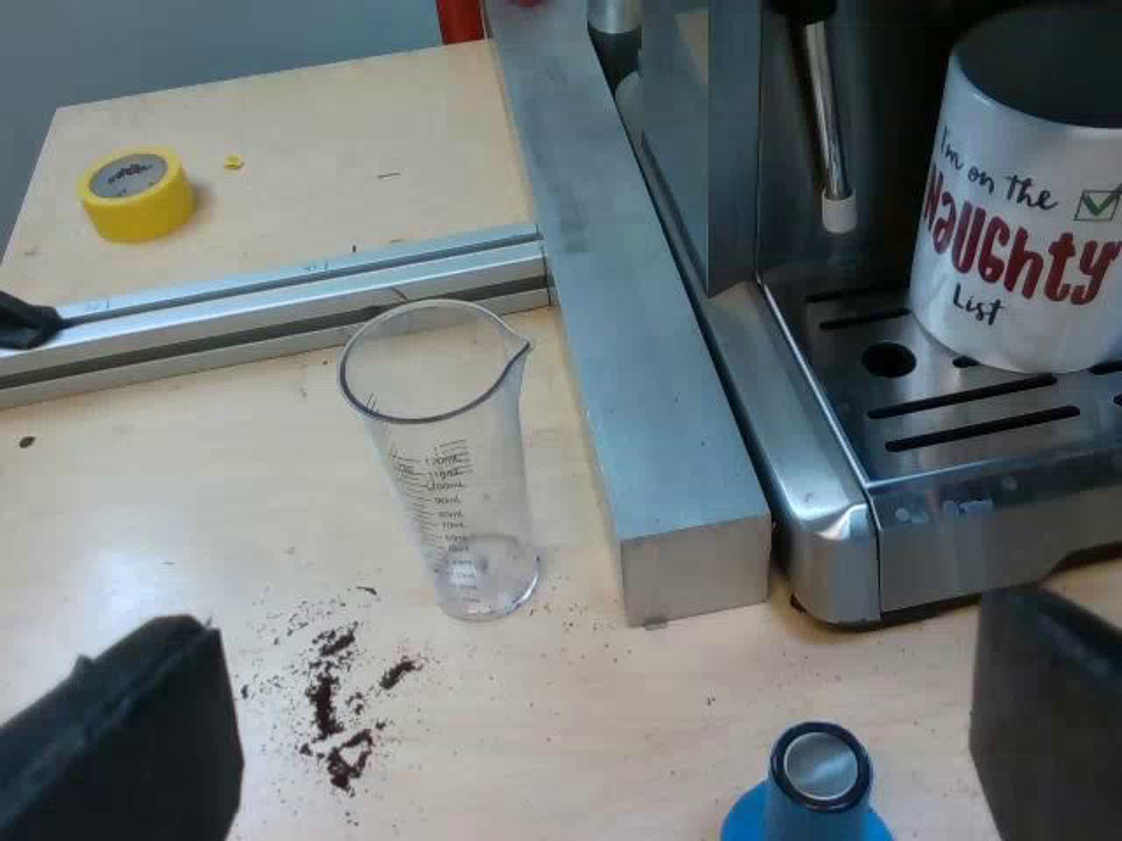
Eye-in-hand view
Spin the picture a full turn in its own plane. Which side of the blue tamper is the yellow tape roll on then, left or right?
left

Looking from the camera, where would a wedge on the white mug stop it from drifting sideways into the blue tamper, left or right?
left

To close the gap between the white mug and the yellow tape roll by moving only the white mug, which way should the arm slide it in the image, right or left?
left

If the white mug were perfectly sharp in this shot, would any blur on the yellow tape roll come from it being behind the focus or in front of the focus?
behind the focus

If a sensor reports each object's distance from the lens in meters, which reading would be higher, the white mug or the yellow tape roll?
the yellow tape roll

If a horizontal line swept up the image from its bottom edge, which would it touch first, the yellow tape roll or the blue tamper?
the blue tamper

